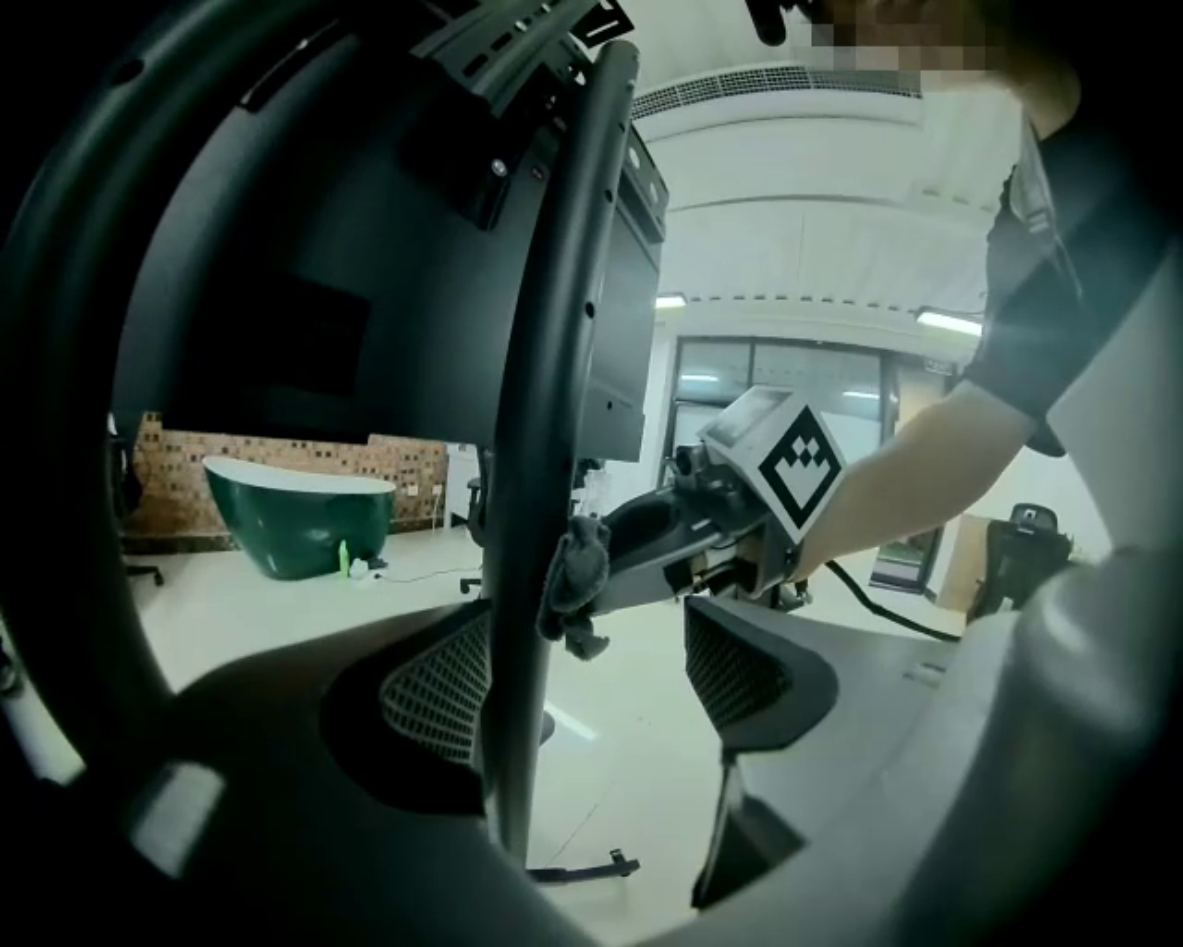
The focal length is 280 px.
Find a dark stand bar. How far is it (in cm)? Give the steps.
Position in the image: (548, 359)
Edge pixels: (496, 442), (573, 452)
Apparent size = √((573 − 496)² + (452 − 442)²) = 78 px
True size ≈ 4.2 cm
Depth = focal length × true size ÷ apparent size = 280 × 4.2 ÷ 78 = 15.1 cm
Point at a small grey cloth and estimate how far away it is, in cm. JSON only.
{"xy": [577, 574], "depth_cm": 12.6}
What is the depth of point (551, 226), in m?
0.136
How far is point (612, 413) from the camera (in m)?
0.407
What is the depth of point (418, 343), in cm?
16.1
